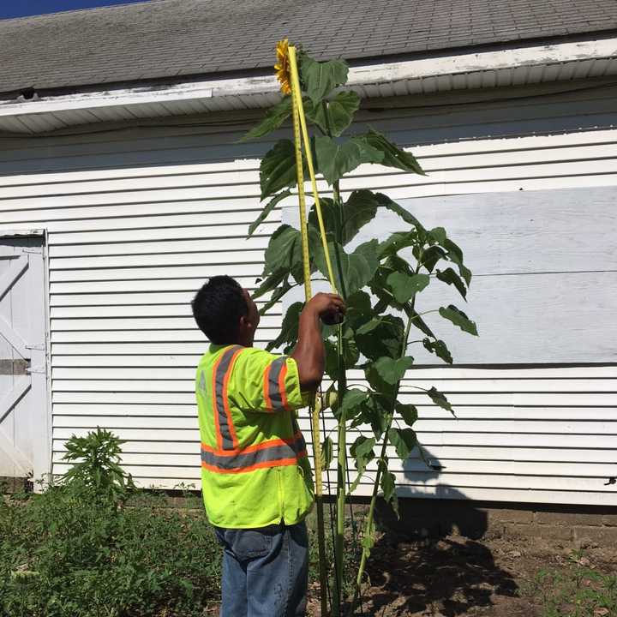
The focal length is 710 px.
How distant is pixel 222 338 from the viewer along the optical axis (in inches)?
107

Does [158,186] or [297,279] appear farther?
[158,186]

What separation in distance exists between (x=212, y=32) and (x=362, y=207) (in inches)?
199

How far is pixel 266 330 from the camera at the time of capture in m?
5.81

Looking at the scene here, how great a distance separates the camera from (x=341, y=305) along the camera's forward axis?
101 inches

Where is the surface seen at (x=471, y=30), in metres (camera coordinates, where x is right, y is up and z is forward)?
(1.28, 2.18, 5.57)

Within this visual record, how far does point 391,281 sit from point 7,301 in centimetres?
452

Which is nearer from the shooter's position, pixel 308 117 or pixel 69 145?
pixel 308 117

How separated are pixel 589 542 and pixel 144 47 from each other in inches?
238

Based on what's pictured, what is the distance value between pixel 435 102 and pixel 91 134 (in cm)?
299

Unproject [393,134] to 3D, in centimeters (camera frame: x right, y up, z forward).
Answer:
(67, 136, 560)

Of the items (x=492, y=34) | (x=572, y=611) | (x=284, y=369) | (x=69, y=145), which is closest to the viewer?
(x=284, y=369)

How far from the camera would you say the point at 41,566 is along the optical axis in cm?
404

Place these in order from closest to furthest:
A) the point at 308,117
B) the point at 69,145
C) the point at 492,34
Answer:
the point at 308,117 → the point at 492,34 → the point at 69,145

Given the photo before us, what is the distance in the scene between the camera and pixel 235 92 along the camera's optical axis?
5.53 metres

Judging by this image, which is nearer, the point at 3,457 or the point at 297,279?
the point at 297,279

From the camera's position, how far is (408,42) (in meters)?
5.48

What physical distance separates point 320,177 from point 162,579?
3190 millimetres

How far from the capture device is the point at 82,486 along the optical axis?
5332 millimetres

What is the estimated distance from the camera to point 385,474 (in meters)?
3.34

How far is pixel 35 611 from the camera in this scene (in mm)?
3779

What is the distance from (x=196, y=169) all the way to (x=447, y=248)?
3.28m

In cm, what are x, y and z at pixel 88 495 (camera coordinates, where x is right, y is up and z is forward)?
(-162, -138, 526)
